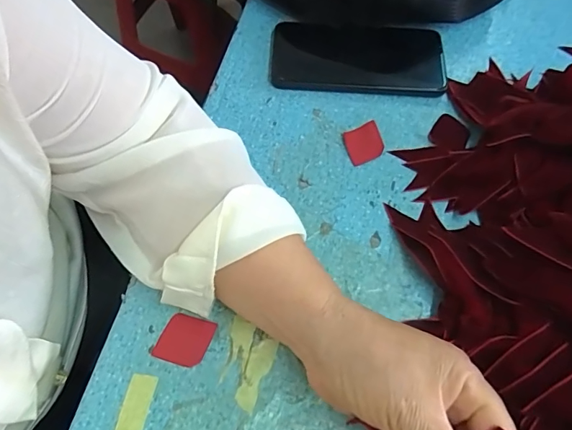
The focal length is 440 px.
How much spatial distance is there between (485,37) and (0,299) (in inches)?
18.56

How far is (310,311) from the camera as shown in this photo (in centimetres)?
26.3

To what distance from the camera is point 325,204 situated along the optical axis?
1.196 ft

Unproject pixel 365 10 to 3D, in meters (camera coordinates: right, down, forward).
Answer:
(0.075, -0.191, 0.409)

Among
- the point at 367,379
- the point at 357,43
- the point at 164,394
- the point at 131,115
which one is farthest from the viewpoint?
the point at 357,43

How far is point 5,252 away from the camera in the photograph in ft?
0.77

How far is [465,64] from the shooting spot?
1.400 feet

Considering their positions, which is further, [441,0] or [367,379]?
[441,0]

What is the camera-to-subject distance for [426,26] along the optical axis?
0.43 metres

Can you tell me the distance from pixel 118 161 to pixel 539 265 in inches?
11.09

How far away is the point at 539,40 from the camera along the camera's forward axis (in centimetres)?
44.5

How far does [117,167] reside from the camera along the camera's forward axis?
0.950 ft

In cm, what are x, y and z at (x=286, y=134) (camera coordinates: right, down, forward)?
(0.0, -7.1, 38.9)

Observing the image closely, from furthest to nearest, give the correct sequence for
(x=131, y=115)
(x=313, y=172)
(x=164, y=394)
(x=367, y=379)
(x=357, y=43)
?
(x=357, y=43) → (x=313, y=172) → (x=164, y=394) → (x=131, y=115) → (x=367, y=379)

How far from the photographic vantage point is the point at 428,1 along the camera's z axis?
15.21 inches

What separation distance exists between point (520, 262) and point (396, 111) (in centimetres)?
17.3

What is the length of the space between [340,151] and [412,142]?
2.57 inches

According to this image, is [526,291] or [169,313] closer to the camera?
[526,291]

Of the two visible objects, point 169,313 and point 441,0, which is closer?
point 169,313

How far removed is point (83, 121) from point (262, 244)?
129 mm

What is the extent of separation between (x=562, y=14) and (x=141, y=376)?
52.3 cm

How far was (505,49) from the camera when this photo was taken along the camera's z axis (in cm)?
44.0

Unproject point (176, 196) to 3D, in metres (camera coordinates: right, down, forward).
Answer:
(-0.073, -0.012, 0.293)
